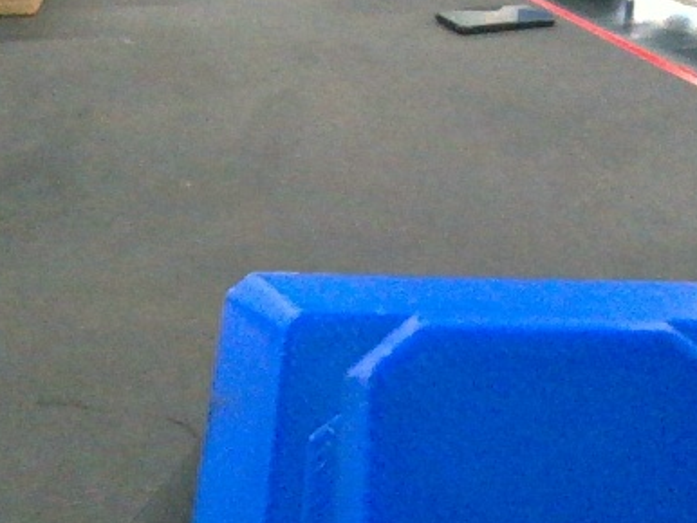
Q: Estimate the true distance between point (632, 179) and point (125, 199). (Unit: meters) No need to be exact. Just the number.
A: 0.43
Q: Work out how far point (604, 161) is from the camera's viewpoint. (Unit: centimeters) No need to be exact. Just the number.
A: 67
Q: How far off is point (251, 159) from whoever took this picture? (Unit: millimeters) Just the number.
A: 644
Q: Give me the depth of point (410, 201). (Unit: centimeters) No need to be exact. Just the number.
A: 59
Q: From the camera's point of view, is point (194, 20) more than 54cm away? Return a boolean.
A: True
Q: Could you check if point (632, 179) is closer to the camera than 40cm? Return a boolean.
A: False
